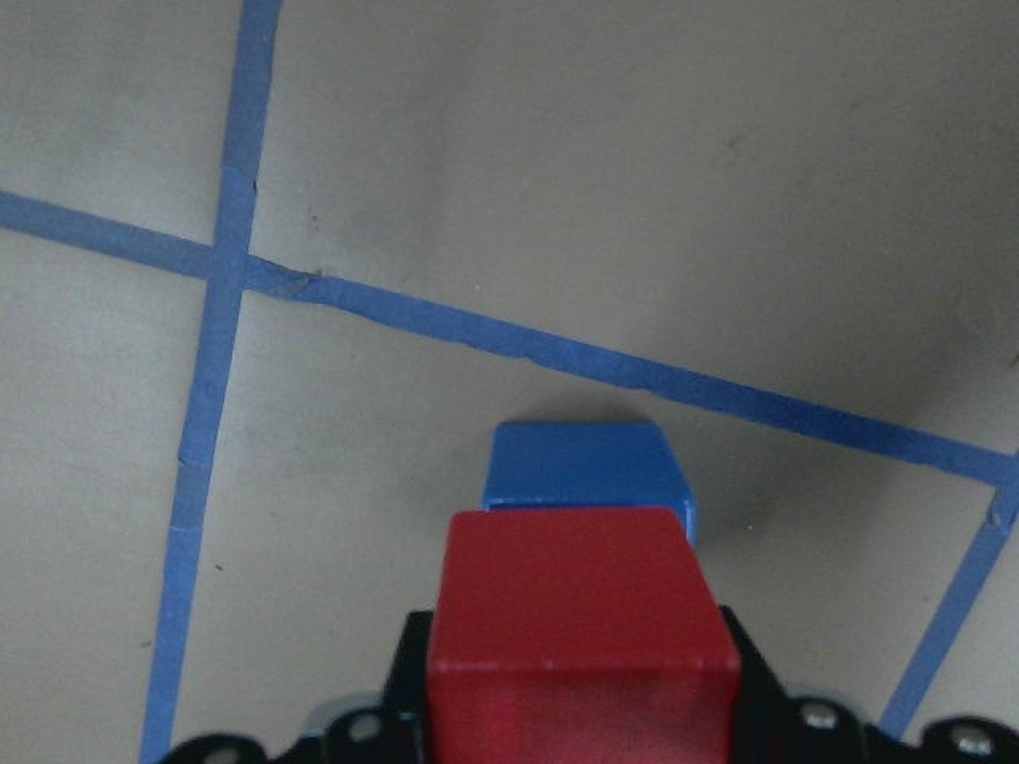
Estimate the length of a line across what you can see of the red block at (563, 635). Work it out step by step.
Actual size ~ 4.9 cm
Endpoints: (432, 635), (728, 635)
Apparent size = 728 - 432 = 296 px
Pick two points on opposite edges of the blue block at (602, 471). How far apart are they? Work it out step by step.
Actual size ~ 5.1 cm
Endpoints: (493, 453), (686, 485)
Apparent size = sqrt((686 - 493)**2 + (485 - 453)**2) = 196 px
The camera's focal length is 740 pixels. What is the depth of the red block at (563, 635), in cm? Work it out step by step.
Distance from the camera = focal length * actual size / apparent size = 740 * 4.9 / 296 = 12.3 cm
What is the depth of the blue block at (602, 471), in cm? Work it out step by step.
Distance from the camera = focal length * actual size / apparent size = 740 * 5.1 / 196 = 19.3 cm
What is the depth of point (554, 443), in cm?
20.2
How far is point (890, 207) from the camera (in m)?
0.196
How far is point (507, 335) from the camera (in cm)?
20.9
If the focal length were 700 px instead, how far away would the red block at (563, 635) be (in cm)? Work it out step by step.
Distance from the camera = focal length * actual size / apparent size = 700 * 4.9 / 296 = 11.6 cm
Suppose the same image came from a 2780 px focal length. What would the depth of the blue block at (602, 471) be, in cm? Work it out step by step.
Distance from the camera = focal length * actual size / apparent size = 2780 * 5.1 / 196 = 72.3 cm
